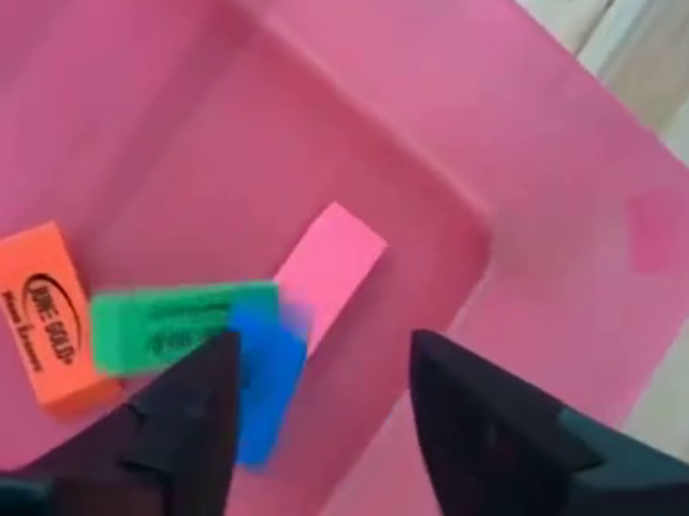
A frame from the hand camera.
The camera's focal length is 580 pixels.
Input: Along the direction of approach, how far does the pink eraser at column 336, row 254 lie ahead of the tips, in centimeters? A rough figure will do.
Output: 6 cm
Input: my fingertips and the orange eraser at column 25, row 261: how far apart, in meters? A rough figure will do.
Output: 0.09 m
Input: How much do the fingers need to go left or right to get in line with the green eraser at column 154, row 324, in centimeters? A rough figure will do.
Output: 4 cm to the left
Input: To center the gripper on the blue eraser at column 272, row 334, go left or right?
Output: Left
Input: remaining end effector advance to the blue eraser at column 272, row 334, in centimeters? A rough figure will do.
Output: 4 cm
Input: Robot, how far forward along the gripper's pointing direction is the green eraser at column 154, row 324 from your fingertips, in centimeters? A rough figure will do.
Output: 4 cm
